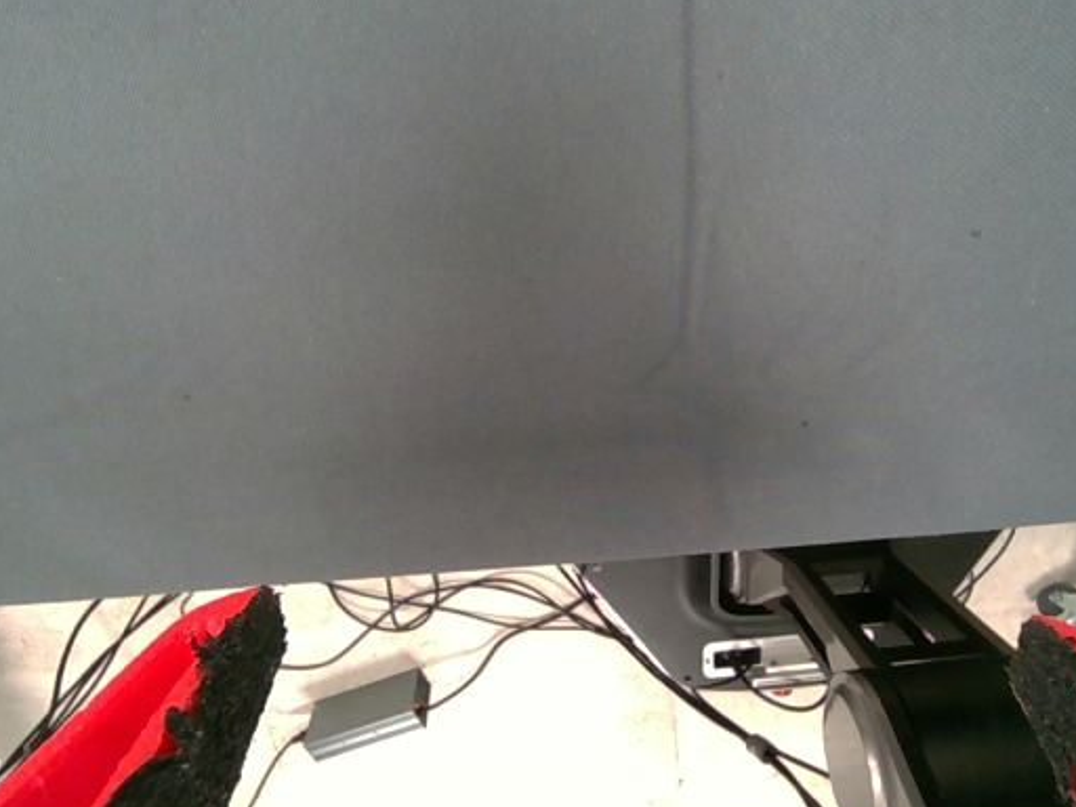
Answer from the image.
How much length does the grey box seen at <358, 717> have? [cm] No need to be exact.

23

Estimate the grey box seen at <358, 717>'s real width, not how big it looks in the image. [cm] No need to be exact.

9

Give the depth of the grey box seen at <358, 717> relative to the camera. [cm] No need to be exact.

139

